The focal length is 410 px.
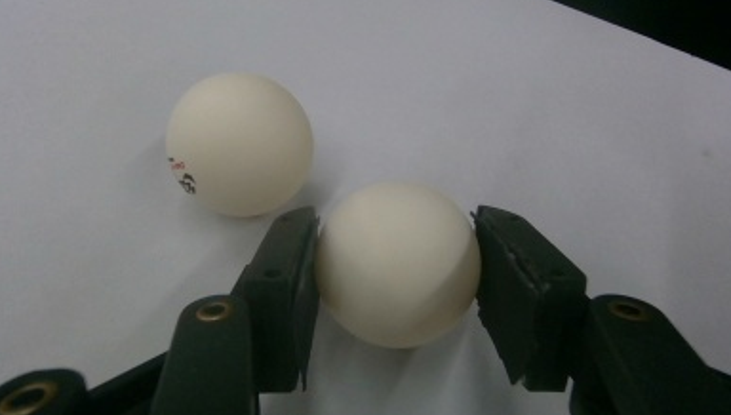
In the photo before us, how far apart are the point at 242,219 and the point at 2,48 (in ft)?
0.393

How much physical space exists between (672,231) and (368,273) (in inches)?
5.40

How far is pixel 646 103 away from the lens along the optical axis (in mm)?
200

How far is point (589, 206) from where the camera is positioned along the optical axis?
0.507 feet

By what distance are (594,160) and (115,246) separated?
0.176 m

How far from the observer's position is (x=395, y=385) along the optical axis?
4.16 inches

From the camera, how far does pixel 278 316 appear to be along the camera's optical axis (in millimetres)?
66

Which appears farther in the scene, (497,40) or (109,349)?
(497,40)

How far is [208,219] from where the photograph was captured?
4.91 inches

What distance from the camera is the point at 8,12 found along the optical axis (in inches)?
6.46

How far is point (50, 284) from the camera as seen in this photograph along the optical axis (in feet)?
0.346

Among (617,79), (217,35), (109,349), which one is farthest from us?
(617,79)

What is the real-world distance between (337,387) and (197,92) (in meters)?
0.083

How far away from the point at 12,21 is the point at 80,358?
146 millimetres

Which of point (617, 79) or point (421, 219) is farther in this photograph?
point (617, 79)

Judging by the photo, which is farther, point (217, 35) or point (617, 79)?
point (617, 79)

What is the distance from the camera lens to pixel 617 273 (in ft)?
0.454

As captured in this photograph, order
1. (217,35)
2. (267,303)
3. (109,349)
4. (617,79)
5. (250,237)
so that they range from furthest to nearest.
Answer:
(617,79)
(217,35)
(250,237)
(109,349)
(267,303)

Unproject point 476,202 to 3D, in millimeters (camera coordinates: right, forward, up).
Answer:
(39, 147, 2)

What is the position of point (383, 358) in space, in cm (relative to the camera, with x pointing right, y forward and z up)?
(0.5, 10.9, -4.0)

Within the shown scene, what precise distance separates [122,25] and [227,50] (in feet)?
0.148

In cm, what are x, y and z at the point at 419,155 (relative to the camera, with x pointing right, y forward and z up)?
(2.0, 15.6, 2.0)

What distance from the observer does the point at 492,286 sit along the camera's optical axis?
8.3 centimetres
